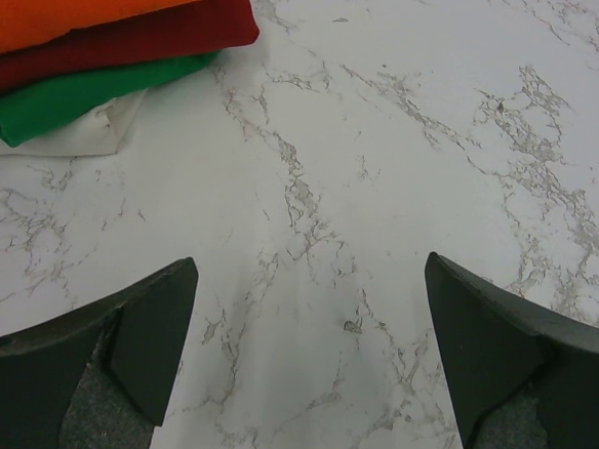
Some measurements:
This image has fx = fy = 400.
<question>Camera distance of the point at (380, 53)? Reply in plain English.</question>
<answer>It's 30.6 cm away.</answer>
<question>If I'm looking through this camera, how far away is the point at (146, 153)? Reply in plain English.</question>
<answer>It's 26.2 cm away.</answer>
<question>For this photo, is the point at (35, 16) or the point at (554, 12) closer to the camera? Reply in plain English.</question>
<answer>I'd say the point at (35, 16).</answer>
